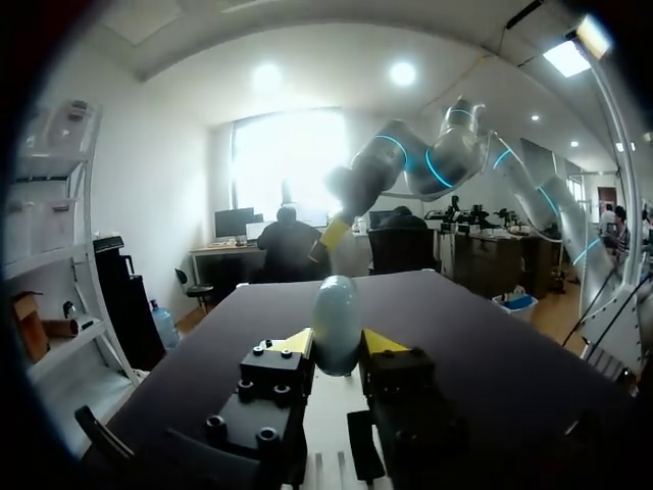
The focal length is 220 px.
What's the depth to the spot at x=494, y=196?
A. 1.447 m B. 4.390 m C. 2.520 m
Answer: C
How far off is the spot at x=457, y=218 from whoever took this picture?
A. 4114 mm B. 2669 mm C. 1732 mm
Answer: C
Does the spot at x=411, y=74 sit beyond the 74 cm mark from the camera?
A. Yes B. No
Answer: A
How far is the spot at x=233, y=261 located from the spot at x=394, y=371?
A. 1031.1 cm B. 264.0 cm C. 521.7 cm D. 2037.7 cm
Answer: B
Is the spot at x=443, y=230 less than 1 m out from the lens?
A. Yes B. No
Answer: B
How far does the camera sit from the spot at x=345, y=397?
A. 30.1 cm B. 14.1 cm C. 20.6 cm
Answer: C
